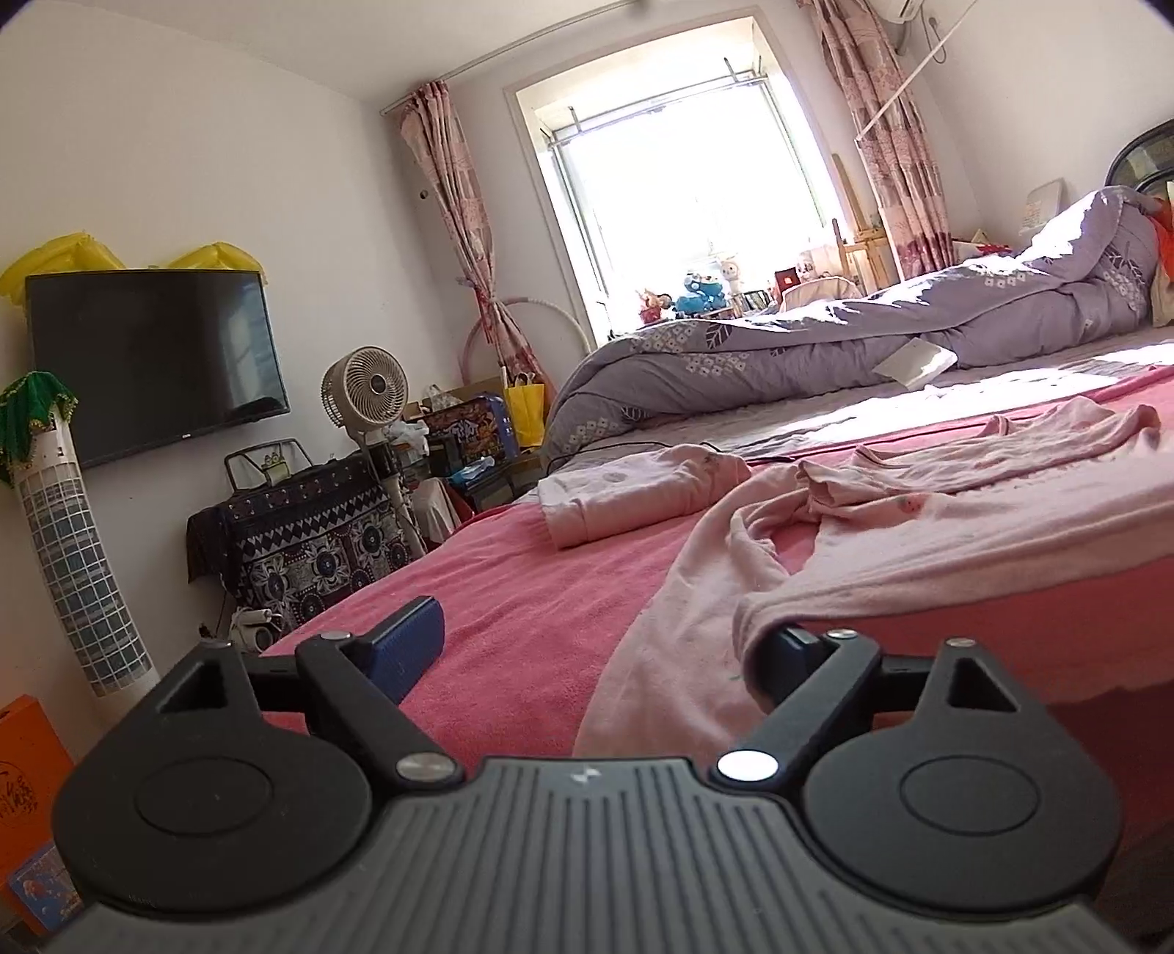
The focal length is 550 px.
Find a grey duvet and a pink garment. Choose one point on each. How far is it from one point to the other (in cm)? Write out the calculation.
Grey duvet: pixel (1033, 289), depth ≈ 87.4 cm
Pink garment: pixel (601, 501), depth ≈ 54.7 cm
Difference across the image ≈ 108.0 cm
Depth difference = 87.4 - 54.7 = 32.7 cm
Straight-line distance = sqrt(difference across the image^2 + depth difference^2) = sqrt(108.0^2 + 32.7^2) = 112.8 cm
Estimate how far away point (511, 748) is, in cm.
23.9
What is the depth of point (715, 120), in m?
2.822
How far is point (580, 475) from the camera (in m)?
0.670
